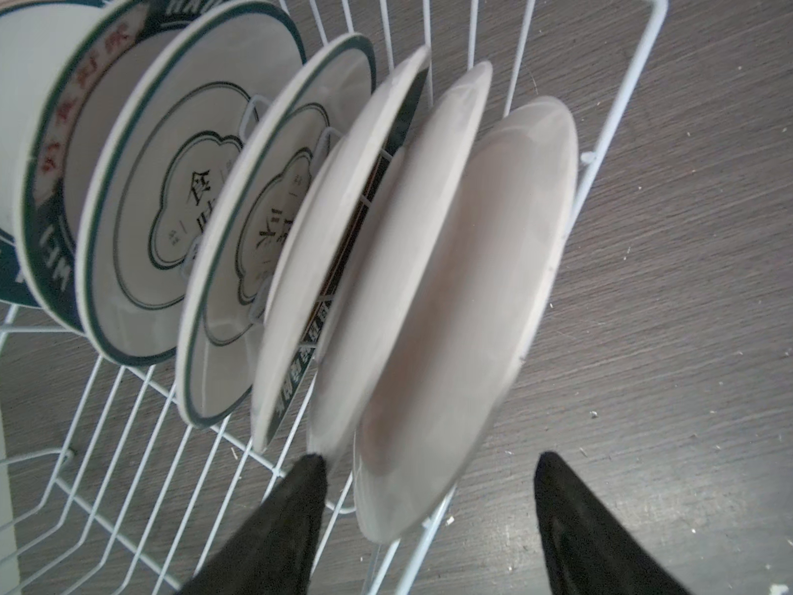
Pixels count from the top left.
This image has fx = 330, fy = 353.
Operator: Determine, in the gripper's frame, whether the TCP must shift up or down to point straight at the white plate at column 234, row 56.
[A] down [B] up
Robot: [B] up
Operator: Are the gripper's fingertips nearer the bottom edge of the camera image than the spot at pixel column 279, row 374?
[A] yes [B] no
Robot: [A] yes
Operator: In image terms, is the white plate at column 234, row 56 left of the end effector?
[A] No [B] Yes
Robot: [B] Yes
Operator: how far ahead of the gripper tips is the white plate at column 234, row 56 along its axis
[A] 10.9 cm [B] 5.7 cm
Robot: [A] 10.9 cm
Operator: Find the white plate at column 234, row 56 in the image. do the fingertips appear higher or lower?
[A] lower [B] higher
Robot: [A] lower
